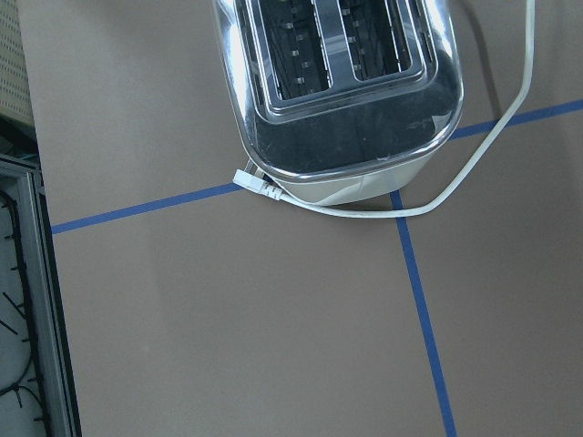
Input: What's the range from the camera to pixel 104,125? A rough figure will do.
Output: I'd say 0.50 m.
Input: what depth is the chrome toaster located at 336,91 at
A rough figure will do.
Output: Roughly 0.27 m.
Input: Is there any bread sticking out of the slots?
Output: No, there isn't.
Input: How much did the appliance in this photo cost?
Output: The photo can't tell us that.
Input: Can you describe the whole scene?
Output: A shiny metal-topped toaster with a pale base sits on a plain grayish-brown surface marked with blue lines, and a white cord curves around it. At the left edge, part of a grey-rimmed container with dark, thin lines inside is visible, along with a pale textured object in the upper corner.
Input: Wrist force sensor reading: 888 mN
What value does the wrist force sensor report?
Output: 888 mN
